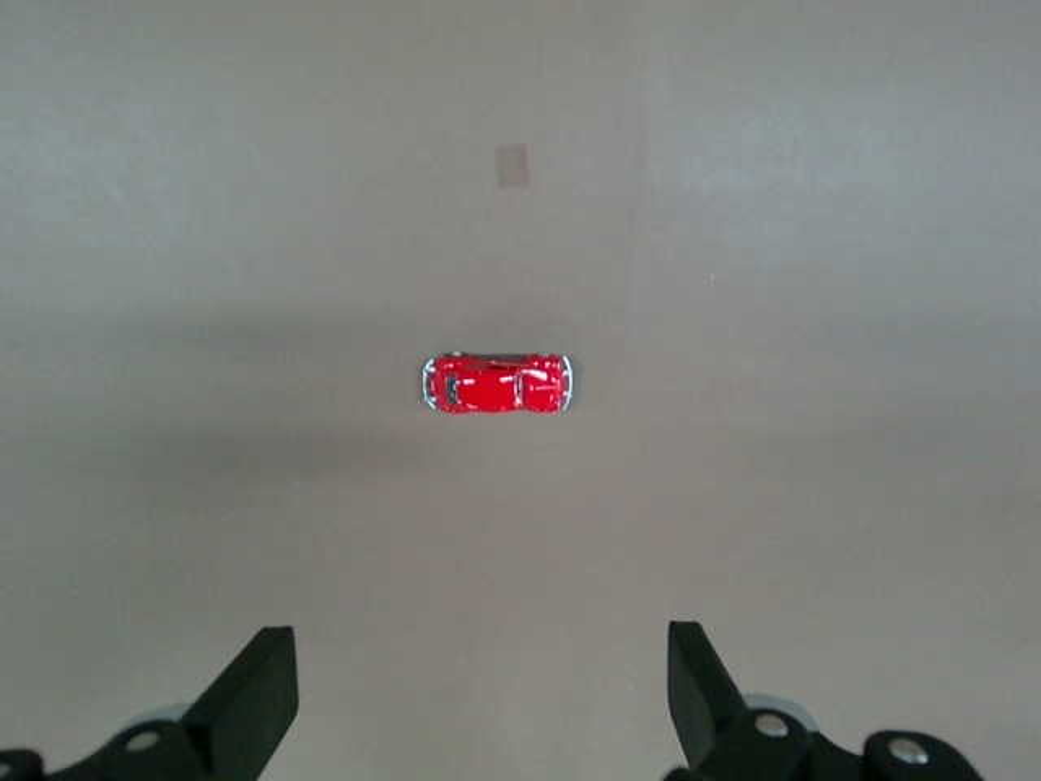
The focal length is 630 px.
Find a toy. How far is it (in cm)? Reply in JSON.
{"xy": [496, 384], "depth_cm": 48.5}
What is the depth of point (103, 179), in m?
0.462
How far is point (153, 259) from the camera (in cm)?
47.7
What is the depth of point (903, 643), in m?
0.588
